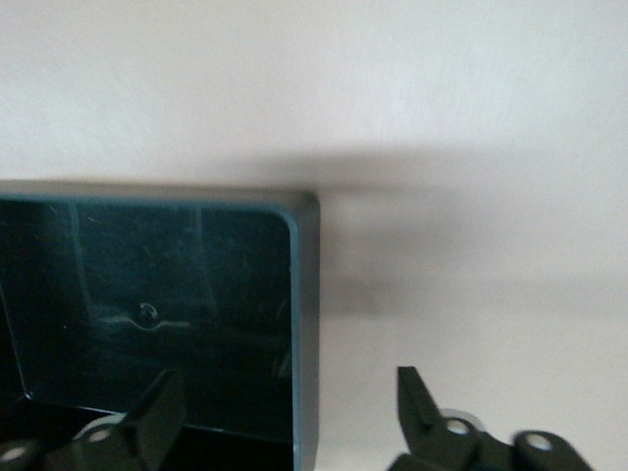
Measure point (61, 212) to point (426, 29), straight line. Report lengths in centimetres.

About 31.0 cm.

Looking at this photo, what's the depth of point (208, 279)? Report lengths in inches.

The depth is 11.9 in.

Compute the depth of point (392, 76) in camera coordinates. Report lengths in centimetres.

Point (392, 76) sits about 24.2 cm away.

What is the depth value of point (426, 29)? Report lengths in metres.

About 0.231 m from the camera.

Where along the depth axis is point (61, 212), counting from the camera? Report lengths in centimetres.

Close to 31.3 cm.

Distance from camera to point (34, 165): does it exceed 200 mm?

Yes

